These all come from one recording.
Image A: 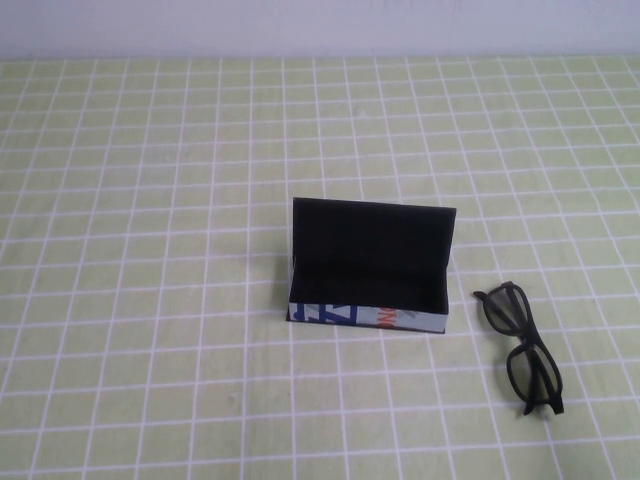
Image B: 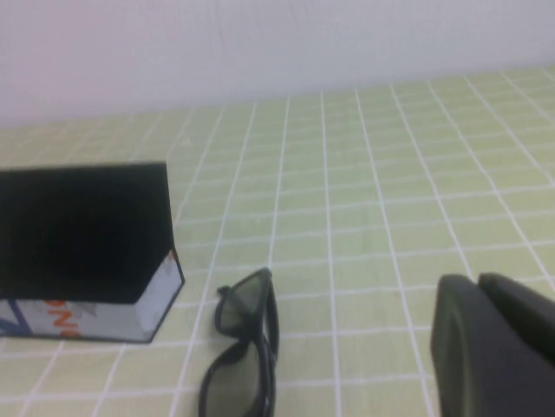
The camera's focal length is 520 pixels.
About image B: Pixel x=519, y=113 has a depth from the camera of 22.8 inches.
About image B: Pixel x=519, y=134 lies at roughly 21.1 inches from the camera.
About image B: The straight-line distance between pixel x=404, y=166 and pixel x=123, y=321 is 11.9 inches.
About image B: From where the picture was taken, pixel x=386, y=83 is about 29.3 inches away.
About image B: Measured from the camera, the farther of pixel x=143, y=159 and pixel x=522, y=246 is pixel x=143, y=159.
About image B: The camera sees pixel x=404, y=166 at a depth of 20.4 inches.
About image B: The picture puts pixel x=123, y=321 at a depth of 14.3 inches.
